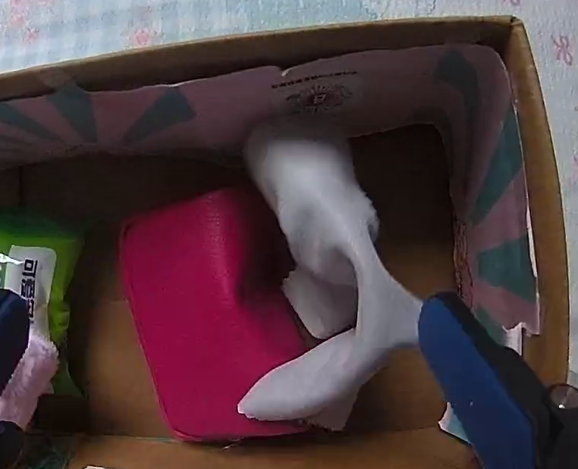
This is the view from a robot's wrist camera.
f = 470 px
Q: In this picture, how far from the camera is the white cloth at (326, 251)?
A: 14cm
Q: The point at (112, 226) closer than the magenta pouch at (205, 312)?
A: no
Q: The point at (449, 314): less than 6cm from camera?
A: no
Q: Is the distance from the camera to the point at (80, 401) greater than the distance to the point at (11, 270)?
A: yes
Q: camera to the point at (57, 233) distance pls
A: 20cm
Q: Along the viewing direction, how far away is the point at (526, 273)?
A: 12cm
